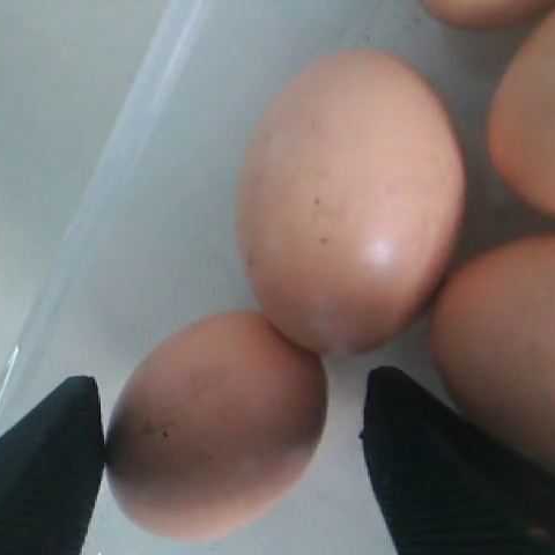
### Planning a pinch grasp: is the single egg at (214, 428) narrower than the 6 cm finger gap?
Yep

